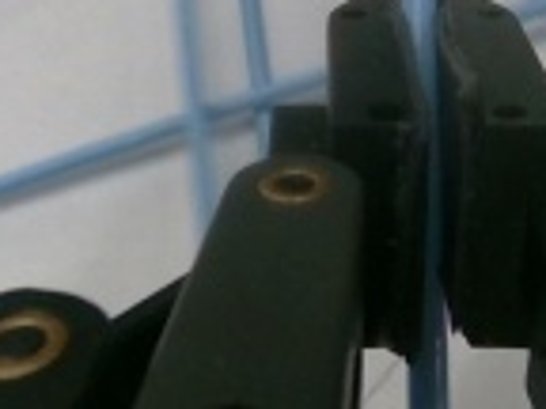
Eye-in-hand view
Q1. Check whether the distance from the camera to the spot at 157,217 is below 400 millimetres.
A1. yes

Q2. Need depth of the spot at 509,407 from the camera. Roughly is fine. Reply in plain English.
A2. Approximately 151 millimetres.

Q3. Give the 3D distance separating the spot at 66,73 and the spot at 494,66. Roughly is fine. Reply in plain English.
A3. They're about 142 millimetres apart.

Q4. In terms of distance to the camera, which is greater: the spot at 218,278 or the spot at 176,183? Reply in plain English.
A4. The more distant is the spot at 176,183.

